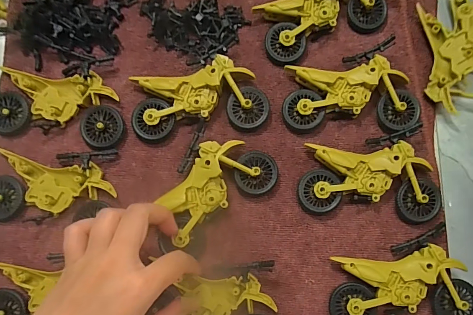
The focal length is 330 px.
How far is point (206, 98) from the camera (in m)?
0.279
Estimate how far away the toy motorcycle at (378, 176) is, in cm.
28.3
